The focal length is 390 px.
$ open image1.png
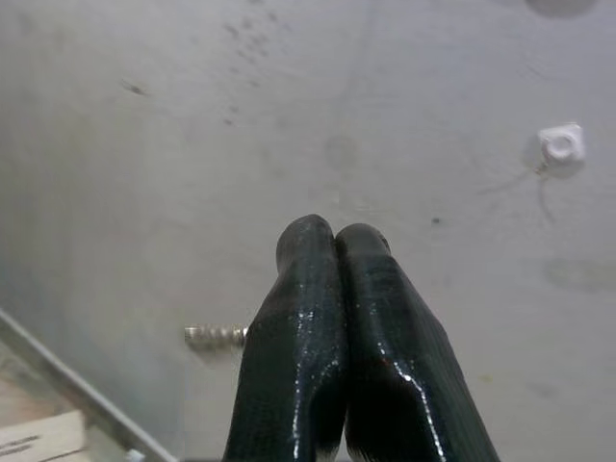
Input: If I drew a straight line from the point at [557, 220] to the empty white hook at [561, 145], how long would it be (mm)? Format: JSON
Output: {"estimate_mm": 94}
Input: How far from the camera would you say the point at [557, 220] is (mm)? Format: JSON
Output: {"estimate_mm": 498}
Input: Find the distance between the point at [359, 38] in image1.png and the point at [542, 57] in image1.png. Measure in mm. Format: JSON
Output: {"estimate_mm": 234}
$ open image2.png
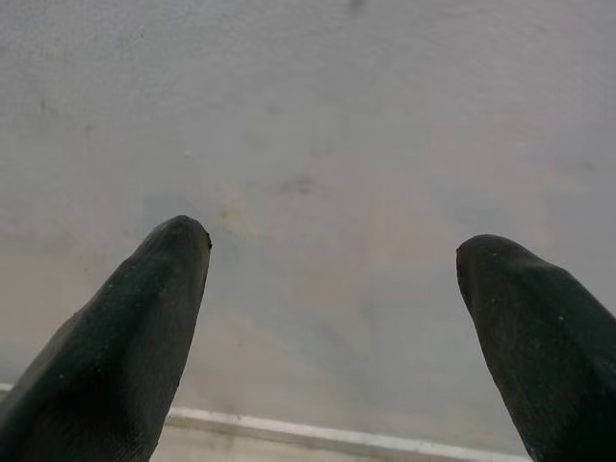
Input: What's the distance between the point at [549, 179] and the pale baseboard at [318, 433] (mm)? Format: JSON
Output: {"estimate_mm": 687}
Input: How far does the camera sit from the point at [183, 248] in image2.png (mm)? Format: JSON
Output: {"estimate_mm": 83}
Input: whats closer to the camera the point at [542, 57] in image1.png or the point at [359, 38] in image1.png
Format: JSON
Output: {"estimate": "point at [542, 57] in image1.png"}
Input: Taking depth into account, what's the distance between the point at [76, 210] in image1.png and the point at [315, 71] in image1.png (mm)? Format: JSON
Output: {"estimate_mm": 641}
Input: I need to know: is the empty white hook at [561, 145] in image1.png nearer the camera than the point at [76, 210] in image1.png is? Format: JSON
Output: {"estimate": true}
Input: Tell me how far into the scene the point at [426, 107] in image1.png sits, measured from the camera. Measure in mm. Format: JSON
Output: {"estimate_mm": 538}
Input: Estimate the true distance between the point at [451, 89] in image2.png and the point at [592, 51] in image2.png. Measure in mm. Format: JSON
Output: {"estimate_mm": 73}
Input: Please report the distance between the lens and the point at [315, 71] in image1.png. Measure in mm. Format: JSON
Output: {"estimate_mm": 591}
